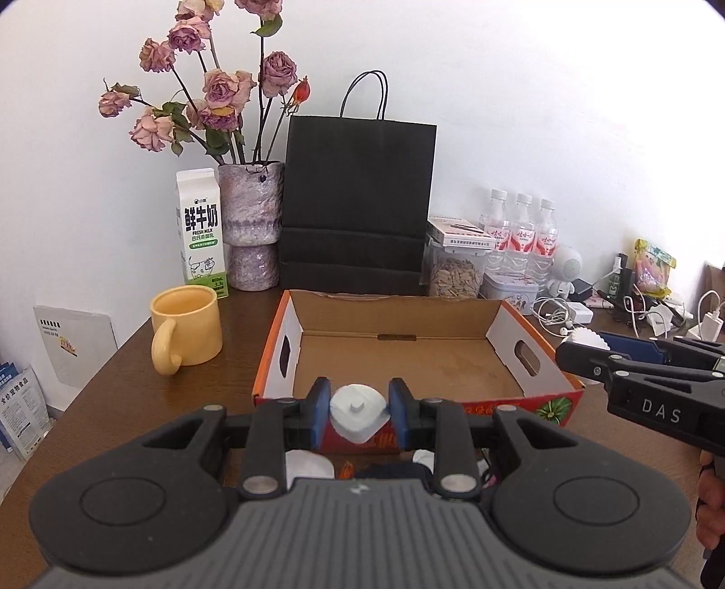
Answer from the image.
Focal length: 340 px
please estimate depth for the spot at pixel (170, 55)
I need it in metres. Leave out the unit.
=> 0.378
Of the spot at pixel (364, 146) and the spot at pixel (631, 366), which sits deeper in the scene?
=> spot at pixel (364, 146)
Assess if the spot at pixel (296, 109) is at a larger distance from the camera than the spot at pixel (514, 101). True or false?
=> False
I want to know how far the spot at pixel (569, 79) is from the camera. I need it in metres. Leave out the unit.
=> 0.531
depth from camera for the spot at pixel (529, 347)
I need it in metres. Leave out the unit.
=> 0.404
